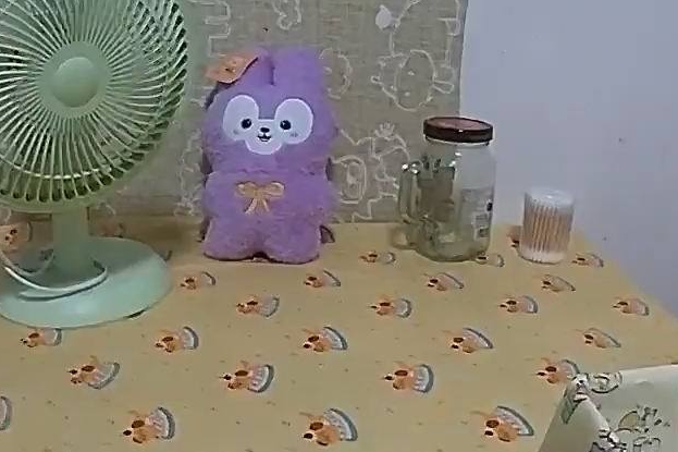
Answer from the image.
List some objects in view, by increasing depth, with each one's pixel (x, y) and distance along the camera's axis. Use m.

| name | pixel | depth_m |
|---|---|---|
| purple plush toy | [270, 130] | 0.657 |
| glass jar | [446, 194] | 0.679 |
| cotton swab container | [544, 235] | 0.703 |

